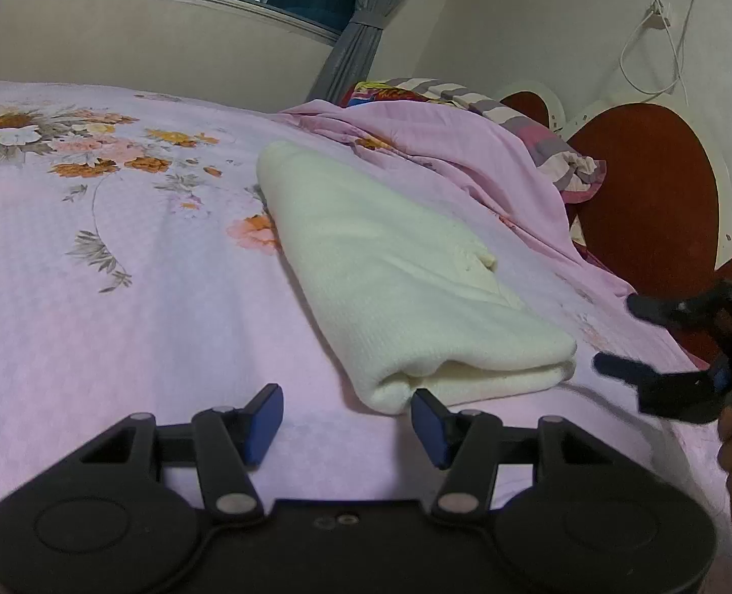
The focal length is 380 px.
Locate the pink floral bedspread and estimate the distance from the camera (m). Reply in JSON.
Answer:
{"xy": [104, 318], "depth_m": 0.120}

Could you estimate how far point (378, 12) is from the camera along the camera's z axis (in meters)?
1.390

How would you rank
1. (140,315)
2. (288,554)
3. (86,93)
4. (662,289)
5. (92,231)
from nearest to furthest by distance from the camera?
(288,554), (140,315), (92,231), (86,93), (662,289)

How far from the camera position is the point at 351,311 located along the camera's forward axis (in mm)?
166

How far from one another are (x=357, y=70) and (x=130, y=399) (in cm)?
177.9

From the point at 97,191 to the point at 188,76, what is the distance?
1.488 meters

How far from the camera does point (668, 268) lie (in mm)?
760

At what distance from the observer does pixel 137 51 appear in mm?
1082

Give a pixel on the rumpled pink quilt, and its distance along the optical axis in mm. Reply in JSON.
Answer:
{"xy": [449, 156], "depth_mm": 718}

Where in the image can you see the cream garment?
(399,287)

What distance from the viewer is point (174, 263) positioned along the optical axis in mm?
171

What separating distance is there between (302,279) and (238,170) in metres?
0.227

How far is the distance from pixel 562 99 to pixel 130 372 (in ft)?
4.737

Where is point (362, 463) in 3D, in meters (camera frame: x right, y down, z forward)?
(-0.001, 0.058, 0.121)

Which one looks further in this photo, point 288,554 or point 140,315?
point 140,315

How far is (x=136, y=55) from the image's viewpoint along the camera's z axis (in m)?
1.089

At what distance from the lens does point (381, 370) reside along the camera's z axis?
14.2 cm

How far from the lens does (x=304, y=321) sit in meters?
0.177

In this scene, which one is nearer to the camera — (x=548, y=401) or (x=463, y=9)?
(x=548, y=401)

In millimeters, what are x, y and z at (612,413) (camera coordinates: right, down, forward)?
(190, 87, 232)
